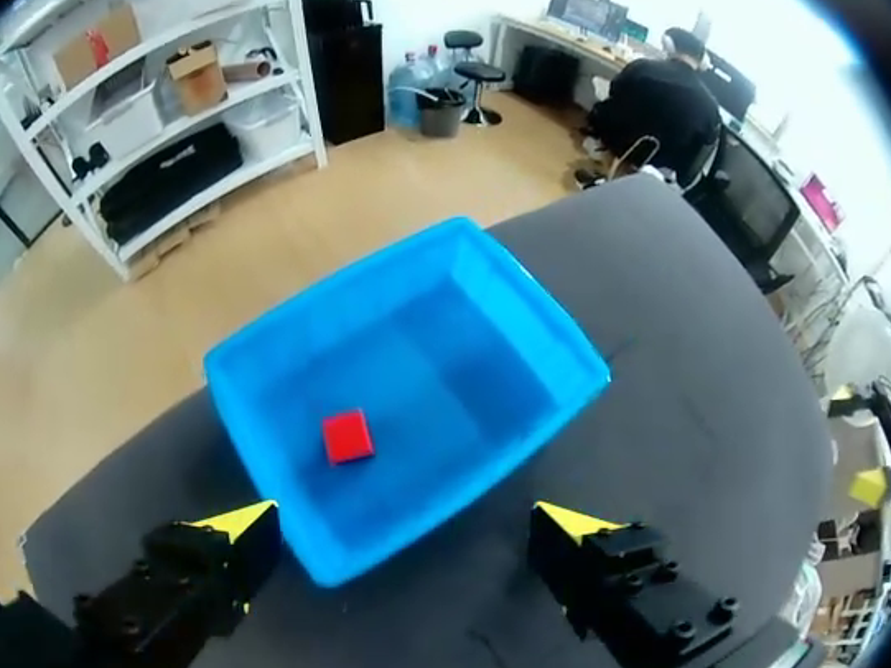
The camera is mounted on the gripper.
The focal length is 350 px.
Could you tell me whether the red cube would fit into a gap 7 centimeters wide? Write 1 for yes and 0 for no.
1

If I'm looking through this camera, how far away is the red cube in centimeters?
Estimated at 22 centimeters.

What's the range from the camera to the blue plastic box in centimeters?
Roughly 27 centimeters from the viewpoint.

